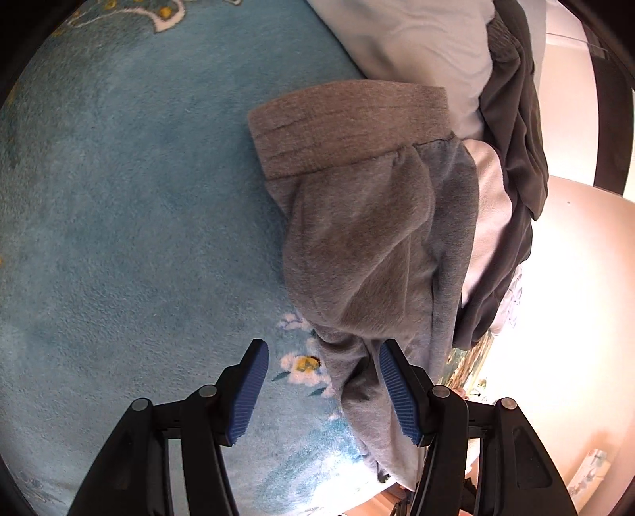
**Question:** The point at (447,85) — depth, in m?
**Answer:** around 0.141 m

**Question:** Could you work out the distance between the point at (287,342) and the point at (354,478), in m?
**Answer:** around 0.413 m

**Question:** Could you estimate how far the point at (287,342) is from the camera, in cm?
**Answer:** around 15.5 cm

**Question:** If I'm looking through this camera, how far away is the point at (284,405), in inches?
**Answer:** around 6.7 in

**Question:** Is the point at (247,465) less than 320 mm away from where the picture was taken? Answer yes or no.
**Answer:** yes

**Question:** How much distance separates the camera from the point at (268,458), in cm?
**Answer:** around 17.4 cm

